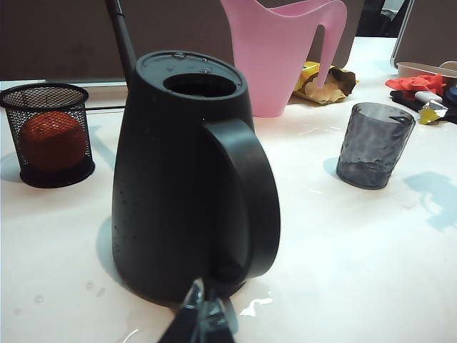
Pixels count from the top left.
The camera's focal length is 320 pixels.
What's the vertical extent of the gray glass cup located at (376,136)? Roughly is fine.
0.10 m
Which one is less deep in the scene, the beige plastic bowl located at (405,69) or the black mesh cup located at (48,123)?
the black mesh cup
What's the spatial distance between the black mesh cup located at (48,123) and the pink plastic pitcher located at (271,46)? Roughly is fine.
0.37 m
